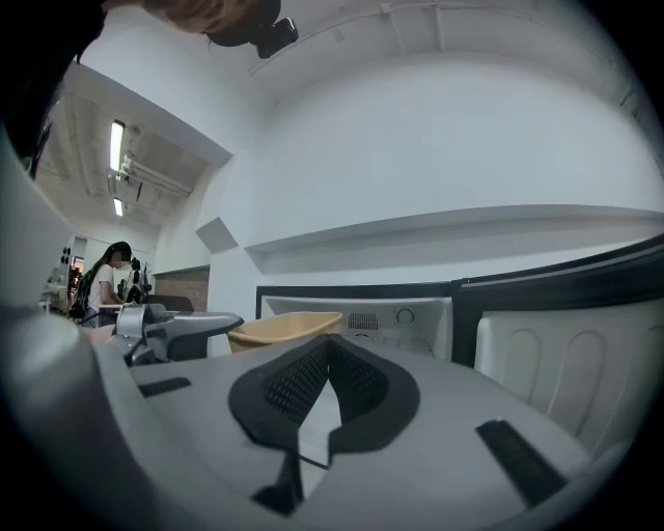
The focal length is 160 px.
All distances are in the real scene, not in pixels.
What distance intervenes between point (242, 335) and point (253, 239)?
0.804m

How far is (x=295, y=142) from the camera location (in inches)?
33.18

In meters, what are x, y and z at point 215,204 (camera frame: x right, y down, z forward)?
(-0.716, -0.351, 0.794)

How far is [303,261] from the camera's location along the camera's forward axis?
83.0 centimetres

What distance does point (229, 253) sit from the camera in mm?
879

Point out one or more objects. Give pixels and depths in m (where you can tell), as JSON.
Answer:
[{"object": "container", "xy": [285, 329], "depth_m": 0.248}, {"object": "person", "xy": [105, 283]}]

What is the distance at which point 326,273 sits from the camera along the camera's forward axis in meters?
0.759

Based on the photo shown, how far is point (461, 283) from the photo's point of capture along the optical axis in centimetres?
16.5

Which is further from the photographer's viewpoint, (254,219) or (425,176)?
(254,219)

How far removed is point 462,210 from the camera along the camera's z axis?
0.422 meters

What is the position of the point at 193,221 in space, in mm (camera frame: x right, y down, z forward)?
(-1795, -528, 1596)

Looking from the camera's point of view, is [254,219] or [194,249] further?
[194,249]

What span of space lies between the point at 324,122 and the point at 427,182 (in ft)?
2.454

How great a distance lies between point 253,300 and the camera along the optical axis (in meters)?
0.888

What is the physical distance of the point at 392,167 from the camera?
542 millimetres

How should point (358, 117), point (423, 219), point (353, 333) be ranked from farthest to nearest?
point (358, 117) → point (423, 219) → point (353, 333)

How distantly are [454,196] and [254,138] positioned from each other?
145.2cm

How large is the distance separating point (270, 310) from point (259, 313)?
26mm
